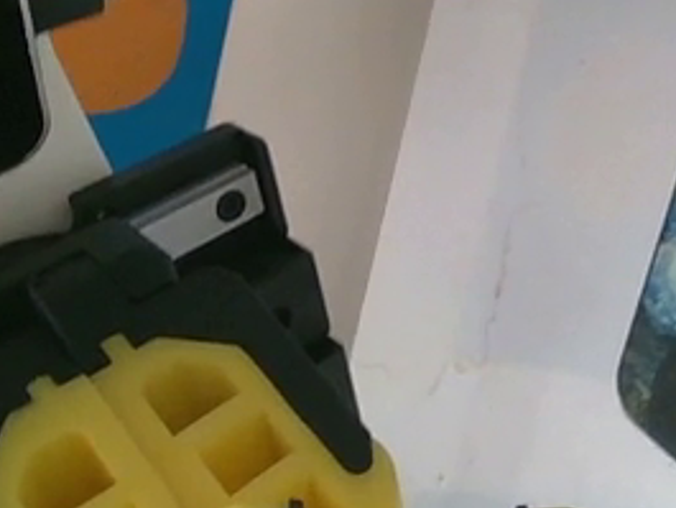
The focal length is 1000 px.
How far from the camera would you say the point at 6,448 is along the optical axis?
12.9 cm

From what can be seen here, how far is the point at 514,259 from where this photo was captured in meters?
0.543

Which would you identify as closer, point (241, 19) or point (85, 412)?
point (85, 412)

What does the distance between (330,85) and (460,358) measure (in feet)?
0.945

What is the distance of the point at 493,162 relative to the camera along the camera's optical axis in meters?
0.584

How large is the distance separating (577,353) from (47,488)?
37.0cm

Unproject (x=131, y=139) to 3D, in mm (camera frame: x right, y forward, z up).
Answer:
(-154, 756, 87)

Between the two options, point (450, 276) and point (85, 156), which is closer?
point (85, 156)

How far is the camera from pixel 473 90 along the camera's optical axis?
62.3 cm

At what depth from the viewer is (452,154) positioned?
639 mm

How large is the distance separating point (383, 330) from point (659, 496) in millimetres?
324

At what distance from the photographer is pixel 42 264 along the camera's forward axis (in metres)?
0.150

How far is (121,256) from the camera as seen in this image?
0.487 ft

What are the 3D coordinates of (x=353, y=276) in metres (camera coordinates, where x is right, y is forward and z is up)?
(0.013, 0.828, -0.018)

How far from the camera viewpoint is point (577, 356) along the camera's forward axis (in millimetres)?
468

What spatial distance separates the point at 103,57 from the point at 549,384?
1.395ft

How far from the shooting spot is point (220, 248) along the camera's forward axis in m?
0.181

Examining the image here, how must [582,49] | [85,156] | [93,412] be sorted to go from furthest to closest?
[582,49], [85,156], [93,412]

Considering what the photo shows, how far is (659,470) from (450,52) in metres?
0.353

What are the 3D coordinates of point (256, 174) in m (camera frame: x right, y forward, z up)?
(-0.014, 0.180, 0.014)

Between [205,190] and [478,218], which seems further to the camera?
[478,218]

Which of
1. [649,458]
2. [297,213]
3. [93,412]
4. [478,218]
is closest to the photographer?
[93,412]
